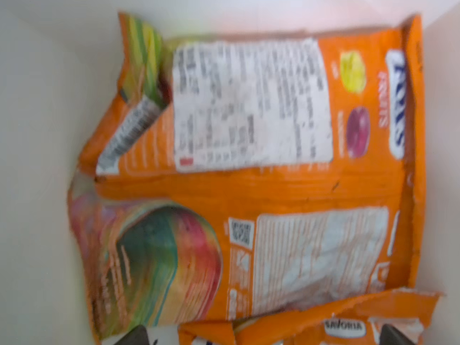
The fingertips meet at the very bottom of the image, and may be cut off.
[INFO] remaining TCP advance to the crinkly orange fruit-candy packet at pixel (247,190) (cm): 2.3
[INFO] the crinkly orange fruit-candy packet at pixel (247,190) offset above or below gripper aim (wrist camera) (cm; positive means up): 4.9
